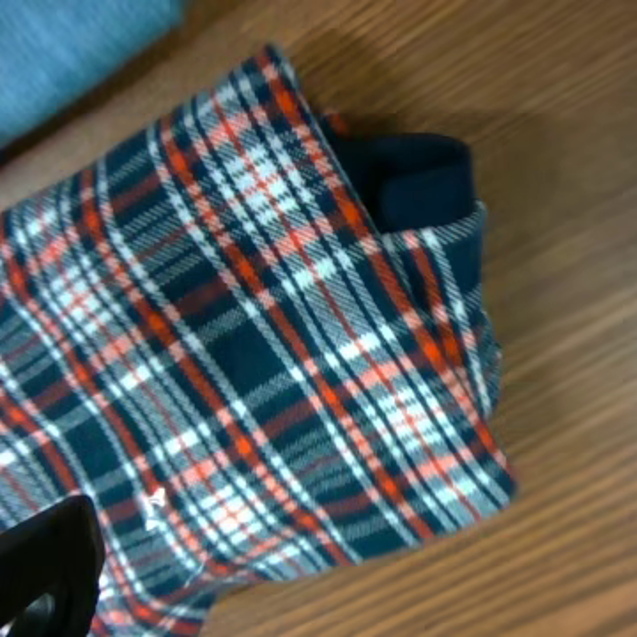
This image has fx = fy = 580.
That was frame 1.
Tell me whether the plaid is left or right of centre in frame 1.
Left
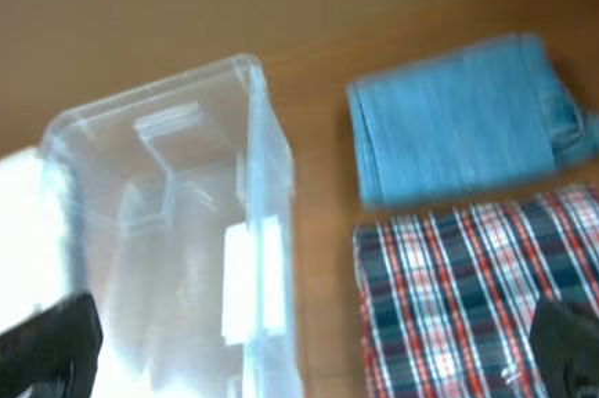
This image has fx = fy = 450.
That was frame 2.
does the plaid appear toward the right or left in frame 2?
Right
